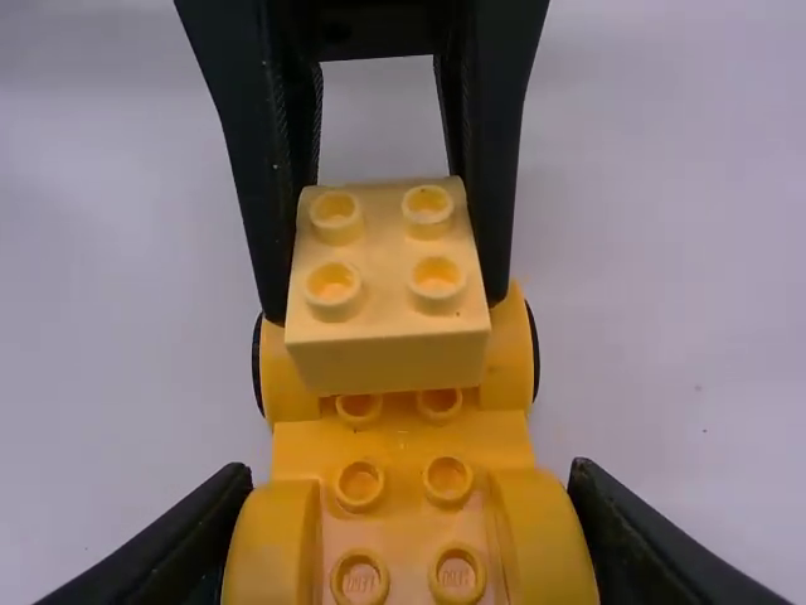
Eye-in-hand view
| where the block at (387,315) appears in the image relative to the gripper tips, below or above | above |
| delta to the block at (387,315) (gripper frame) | 0.1 inches left, 1.4 inches up, 0.2 inches forward |
